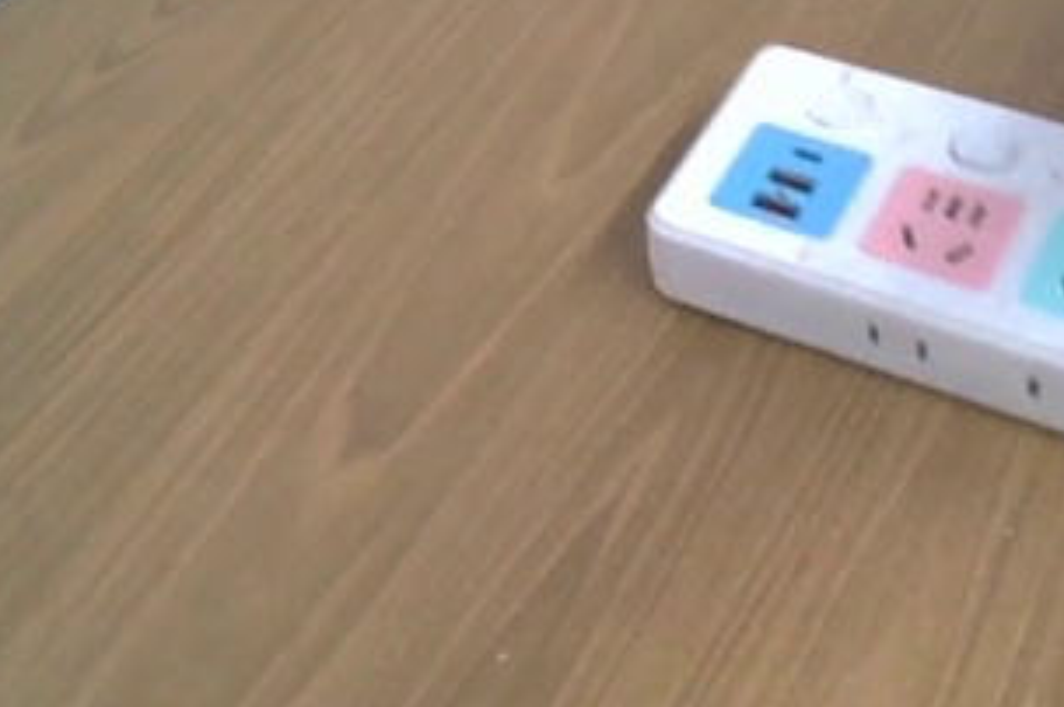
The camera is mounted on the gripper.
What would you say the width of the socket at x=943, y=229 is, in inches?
~1.3 inches
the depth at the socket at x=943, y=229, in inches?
~13.7 inches
